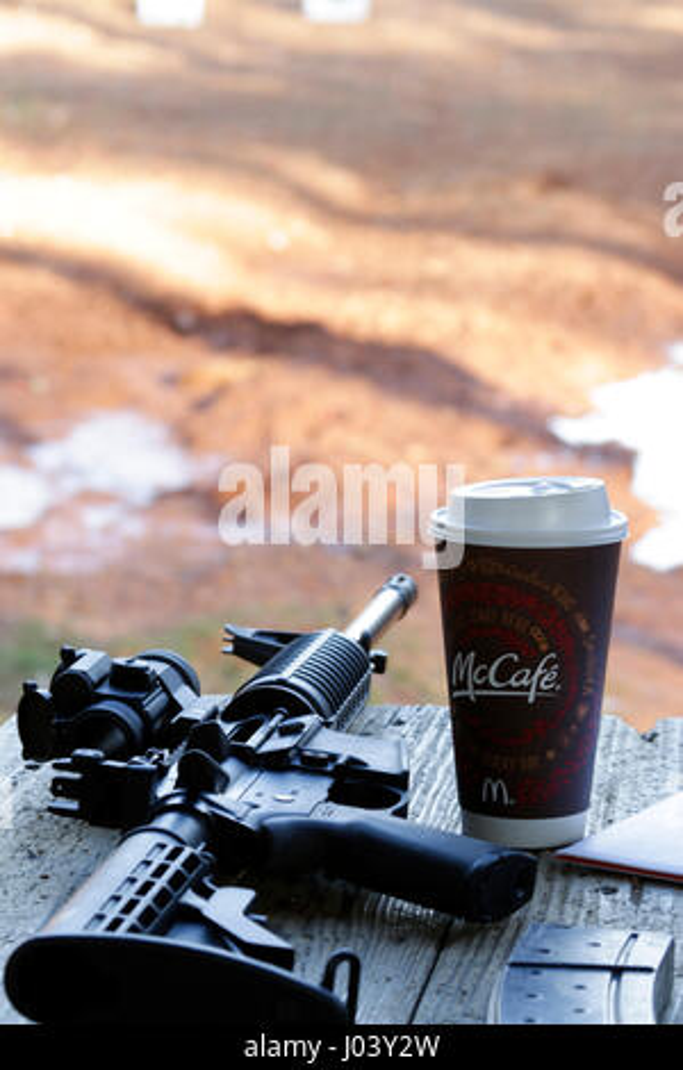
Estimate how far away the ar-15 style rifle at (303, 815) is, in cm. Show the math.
Edge pixels: (66, 901), (530, 898)
Actual size ≈ 24.6 cm
Size in the image = sqrt((530 - 66)^2 + (901 - 898)^2) = 464 px
Focal length ≈ 1390 px
Depth = focal length * actual size / size in the image = 1390 * 24.6 / 464 = 73.7 cm
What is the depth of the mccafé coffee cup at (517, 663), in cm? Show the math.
Edge pixels: (531, 477), (531, 850)
Actual size ≈ 21.0 cm
Size in the image = 850 - 477 = 373 px
Depth = focal length * actual size / size in the image = 1390 * 21.0 / 373 = 78.3 cm
